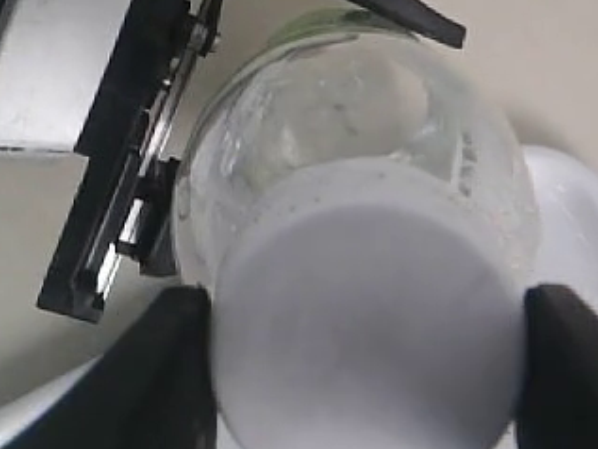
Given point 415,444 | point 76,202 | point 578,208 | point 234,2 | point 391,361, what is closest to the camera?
point 415,444

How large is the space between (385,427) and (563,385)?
0.063ft

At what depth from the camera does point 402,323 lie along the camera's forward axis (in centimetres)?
10.4

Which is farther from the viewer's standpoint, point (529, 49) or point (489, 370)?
point (529, 49)

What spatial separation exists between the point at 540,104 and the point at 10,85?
211mm

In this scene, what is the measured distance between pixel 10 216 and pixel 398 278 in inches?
11.03

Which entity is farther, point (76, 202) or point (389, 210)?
point (76, 202)

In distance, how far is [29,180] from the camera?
36.0 cm

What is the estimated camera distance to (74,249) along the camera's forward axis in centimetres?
27.4

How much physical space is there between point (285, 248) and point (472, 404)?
2.8cm

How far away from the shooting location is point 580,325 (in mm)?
103

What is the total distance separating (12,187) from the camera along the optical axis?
360 mm

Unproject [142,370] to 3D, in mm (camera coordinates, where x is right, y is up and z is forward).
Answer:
(-16, -14, 97)

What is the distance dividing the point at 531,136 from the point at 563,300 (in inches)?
9.30

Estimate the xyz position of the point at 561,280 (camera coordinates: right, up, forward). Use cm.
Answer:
(9.1, -1.9, 32.3)

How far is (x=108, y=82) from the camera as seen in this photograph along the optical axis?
24.3cm

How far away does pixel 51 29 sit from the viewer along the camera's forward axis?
0.18m

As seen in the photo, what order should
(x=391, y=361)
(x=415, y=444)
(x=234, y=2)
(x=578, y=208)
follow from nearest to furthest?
(x=415, y=444), (x=391, y=361), (x=578, y=208), (x=234, y=2)

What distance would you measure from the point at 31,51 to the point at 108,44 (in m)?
0.01

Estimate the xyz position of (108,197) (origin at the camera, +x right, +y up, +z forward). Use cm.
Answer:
(-5.3, 0.8, 26.6)

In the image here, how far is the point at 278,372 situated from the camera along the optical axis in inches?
4.07

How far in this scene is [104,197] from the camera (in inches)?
10.48
